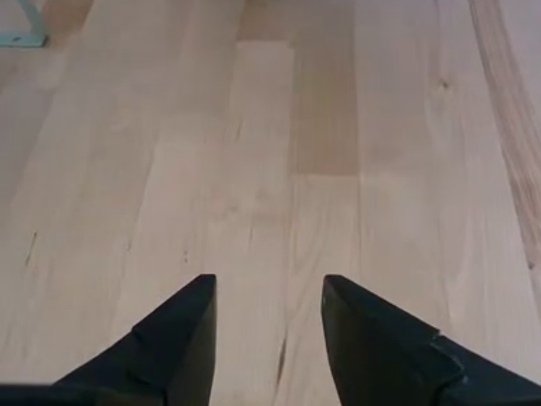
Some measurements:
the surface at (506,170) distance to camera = 311 mm
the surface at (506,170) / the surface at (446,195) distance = 46 mm
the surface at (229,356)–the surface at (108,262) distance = 96 mm
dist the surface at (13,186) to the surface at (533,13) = 427 mm
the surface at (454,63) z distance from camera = 363 mm
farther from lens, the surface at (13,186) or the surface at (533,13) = the surface at (533,13)
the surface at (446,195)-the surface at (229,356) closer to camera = the surface at (229,356)
